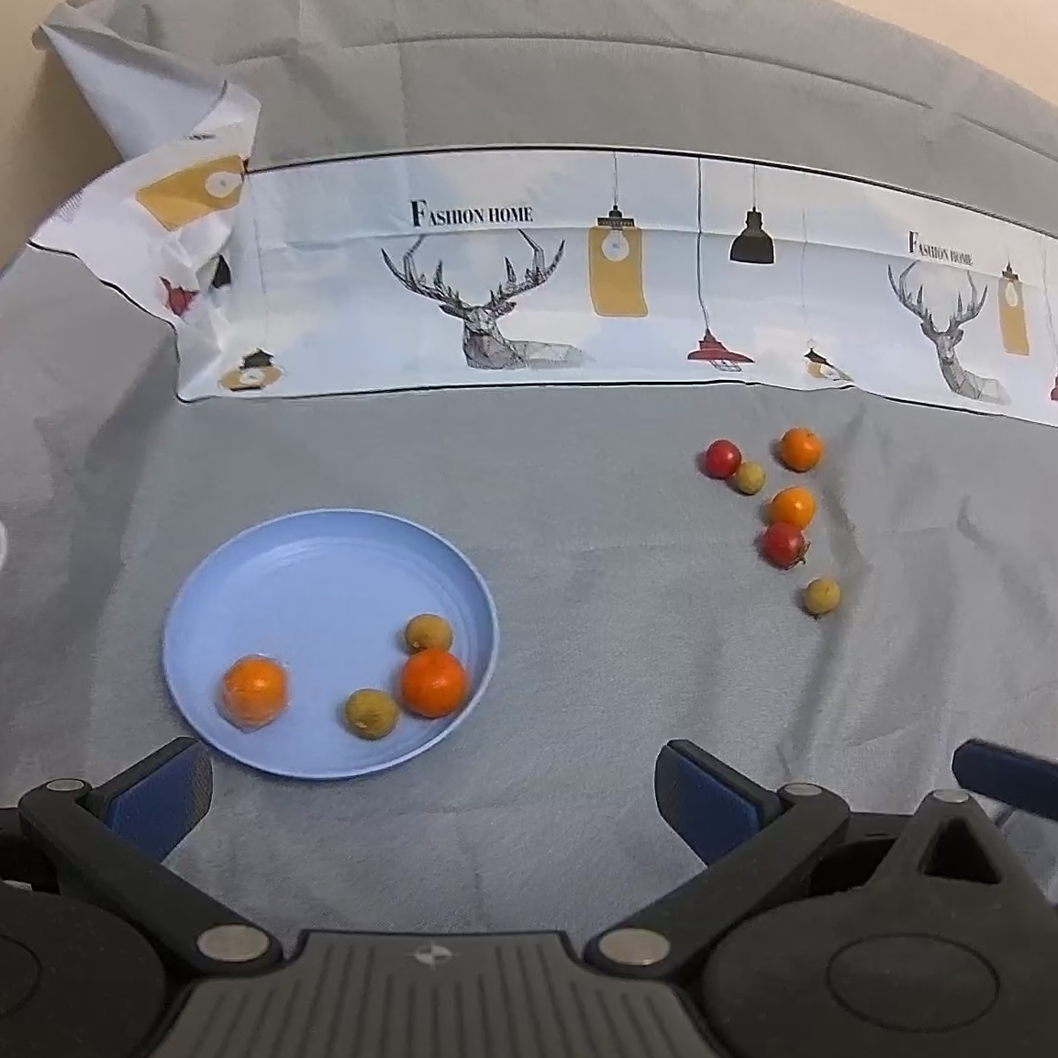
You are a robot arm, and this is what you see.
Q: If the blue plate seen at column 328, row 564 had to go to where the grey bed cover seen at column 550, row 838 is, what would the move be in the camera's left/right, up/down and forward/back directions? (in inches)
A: Right: 5.1 in; down: 5.7 in; back: 4.3 in
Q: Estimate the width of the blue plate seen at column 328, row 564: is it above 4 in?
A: Yes
